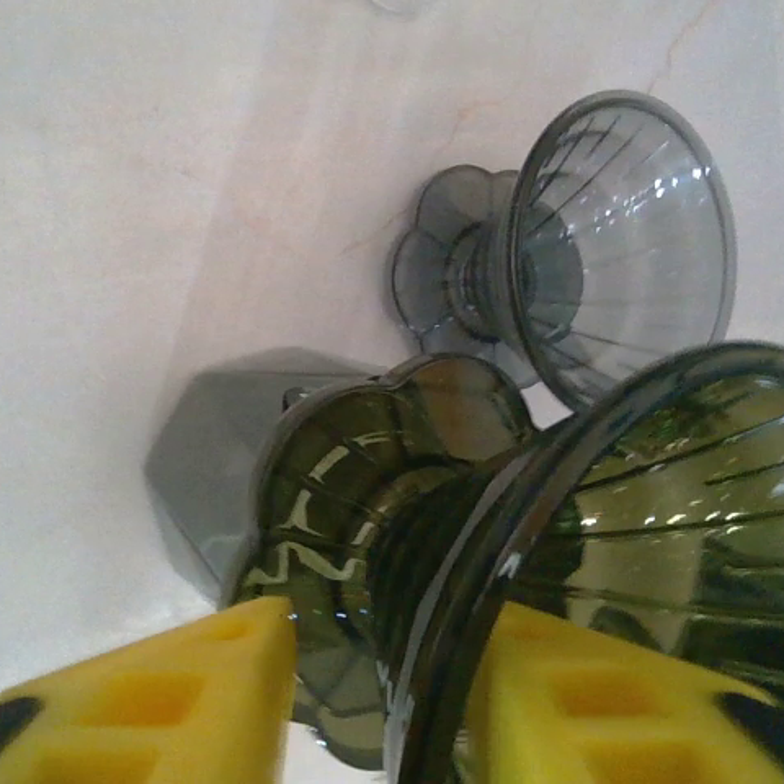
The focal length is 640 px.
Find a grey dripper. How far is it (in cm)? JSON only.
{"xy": [613, 229], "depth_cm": 24.4}
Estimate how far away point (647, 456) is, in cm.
12.0
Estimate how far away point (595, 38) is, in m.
0.299
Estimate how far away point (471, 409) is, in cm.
14.7
